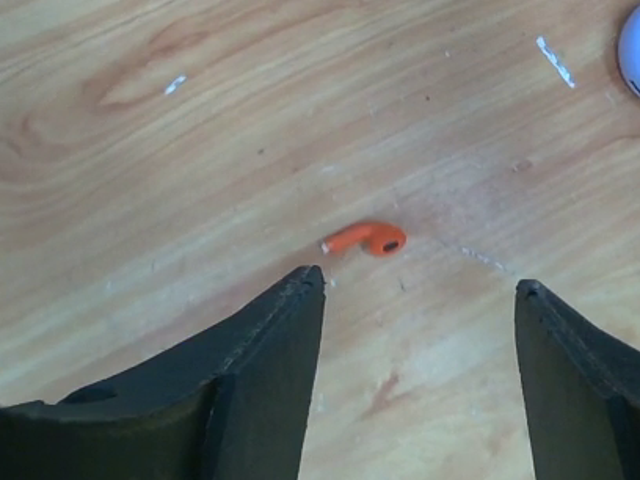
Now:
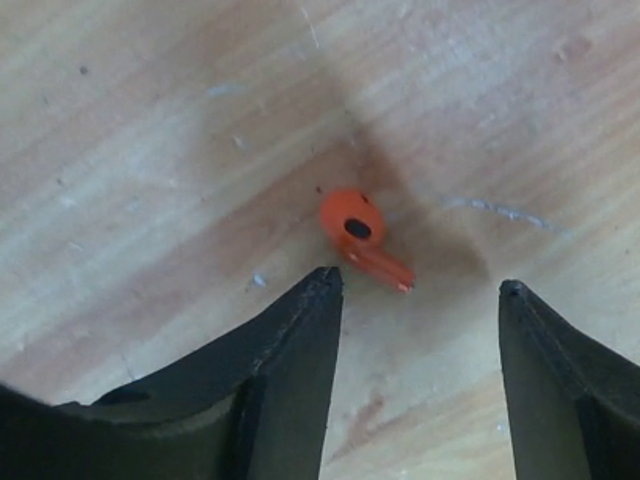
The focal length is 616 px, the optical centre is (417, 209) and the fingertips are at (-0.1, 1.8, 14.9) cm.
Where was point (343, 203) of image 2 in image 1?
[387, 239]
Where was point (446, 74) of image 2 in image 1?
[451, 172]
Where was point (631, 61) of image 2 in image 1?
[555, 176]
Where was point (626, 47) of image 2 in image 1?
[552, 168]
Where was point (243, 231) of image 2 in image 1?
[328, 250]
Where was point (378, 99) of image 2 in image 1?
[413, 183]
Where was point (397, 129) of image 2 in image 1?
[422, 200]
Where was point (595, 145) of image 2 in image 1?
[536, 222]
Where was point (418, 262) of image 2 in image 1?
[428, 282]
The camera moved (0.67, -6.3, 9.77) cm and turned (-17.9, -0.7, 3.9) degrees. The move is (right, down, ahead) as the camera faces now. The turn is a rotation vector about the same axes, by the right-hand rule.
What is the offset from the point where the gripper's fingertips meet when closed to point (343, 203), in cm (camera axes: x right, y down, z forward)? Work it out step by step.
Same point in image 1: (387, 239)
Lens distortion: small
Corrected for the turn = (387, 239) rotated by (17.9, 0.7, -3.9) degrees = (389, 45)
Parallax in y = 45 - 203 = -158 px
Pixels from centre = 45 - 209 = -164 px
Depth = (focal length * move down - pixels from centre * move ahead) / parallax = (616 * (-6.3) - (-164) * 9.77) / (-158) = (-3880.8 - (-1602.28)) / (-158) = -2278.52 / (-158) = 14.4 cm
Right of the camera = (x - centre x) * depth / focal length = (343 - 417) * 14.4 / 616 = -1.7 cm
Down from the camera = (y - centre y) * depth / focal length = (203 - 209) * 14.4 / 616 = -0.1 cm
Offset = (right, down, depth) - fingertips = (-1.7, -0.1, 14.4) - (-0.1, 1.8, 14.9) = (-1.6, -1.9, -0.5) cm
Between the fingers? maybe
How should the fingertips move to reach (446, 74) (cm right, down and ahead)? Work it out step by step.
Same point in image 1: (451, 172)
Lens distortion: small
Corrected for the turn = (451, 172) rotated by (17.9, 0.7, -3.9) degrees = (452, -34)
Parallax in y = -34 - 74 = -108 px
Pixels from centre = -34 - 209 = -243 px
Depth = (focal length * move down - pixels from centre * move ahead) / parallax = (616 * (-6.3) - (-243) * 9.77) / (-108) = (-3880.8 - (-2374.11)) / (-108) = -1506.69 / (-108) = 14.0 cm
Right of the camera = (x - centre x) * depth / focal length = (446 - 417) * 14.0 / 616 = 0.7 cm
Down from the camera = (y - centre y) * depth / focal length = (74 - 209) * 14.0 / 616 = -3.1 cm
Offset = (right, down, depth) - fingertips = (0.7, -3.1, 14.0) - (-0.1, 1.8, 14.9) = (0.8, -4.9, -0.9) cm
Between the fingers? no
